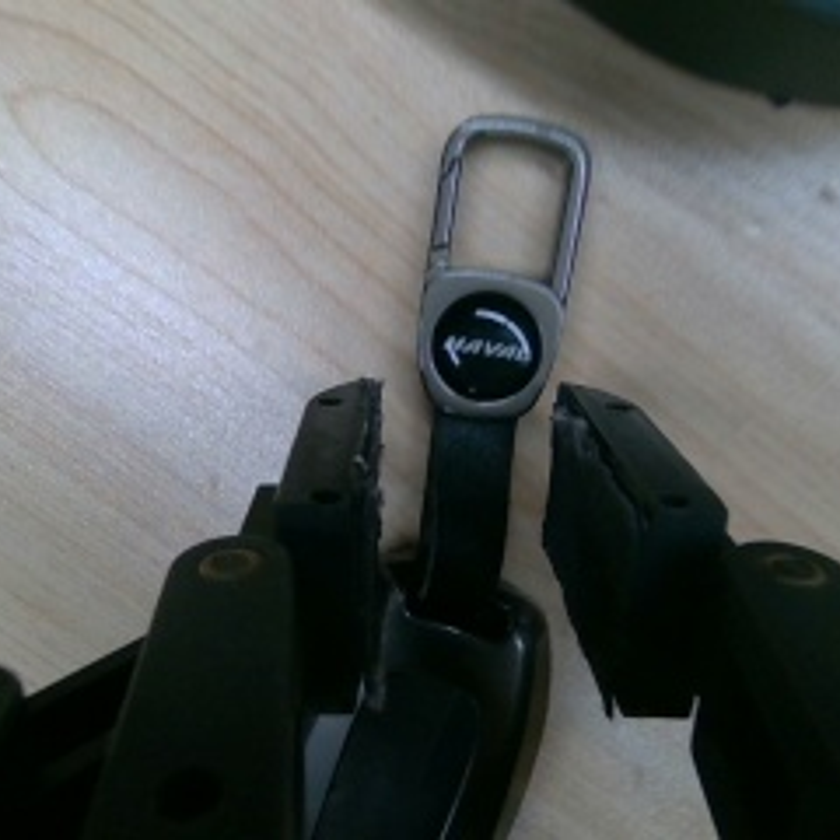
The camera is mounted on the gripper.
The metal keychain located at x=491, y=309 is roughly 2 centimetres across.
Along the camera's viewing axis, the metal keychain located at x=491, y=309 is 9 centimetres out.
